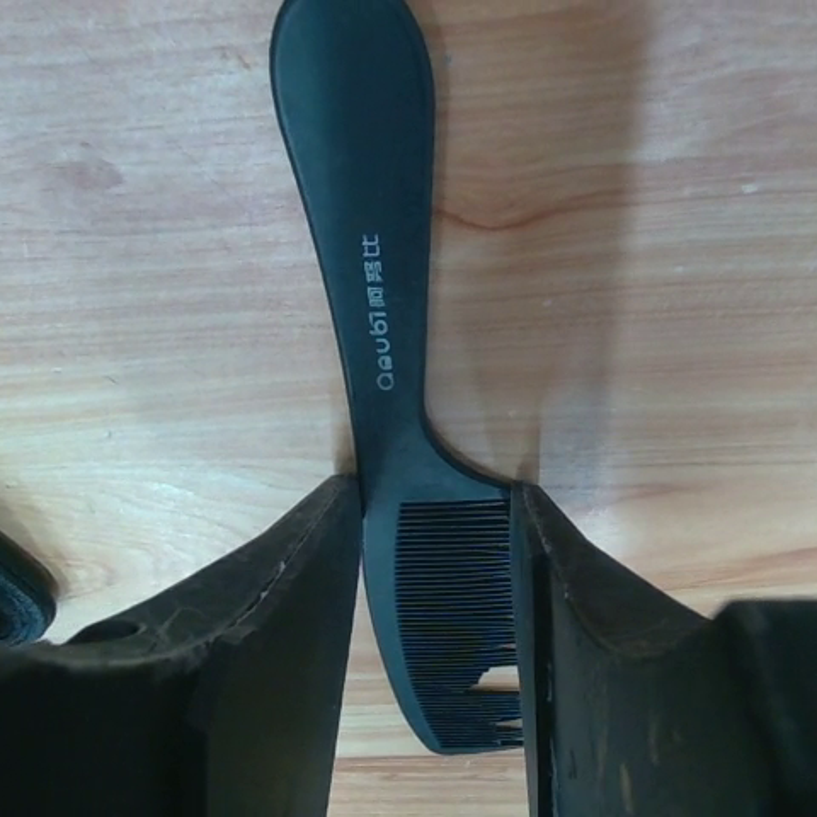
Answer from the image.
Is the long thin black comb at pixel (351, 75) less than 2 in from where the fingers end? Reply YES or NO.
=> NO
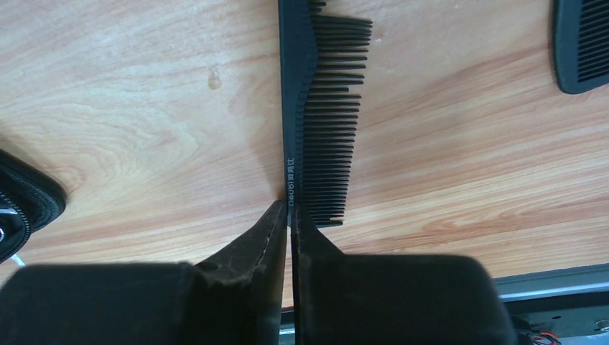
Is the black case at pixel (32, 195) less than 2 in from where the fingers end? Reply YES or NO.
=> NO
